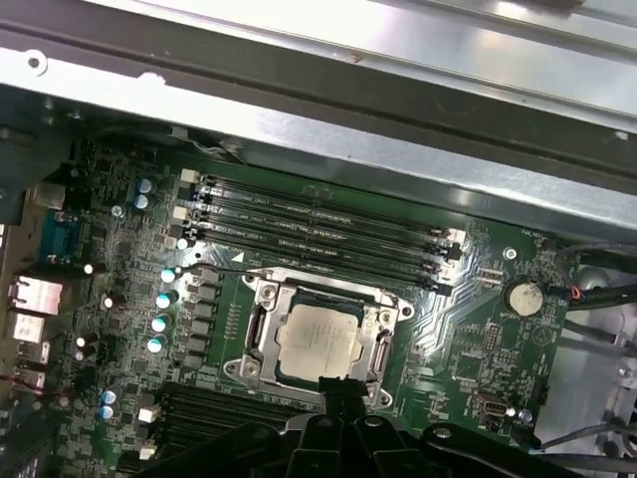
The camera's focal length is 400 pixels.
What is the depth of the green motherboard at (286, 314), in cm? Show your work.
Physical size ≈ 29.1 cm
Endpoints: (81, 308), (561, 324)
Size in the image = √((561 - 81)² + (324 - 308)²) = 480 px
Depth = focal length × physical size / size in the image = 400 × 29.1 / 480 = 24.2 cm
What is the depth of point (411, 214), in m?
0.231
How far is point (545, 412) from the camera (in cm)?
25.9
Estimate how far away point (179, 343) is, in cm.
23.5
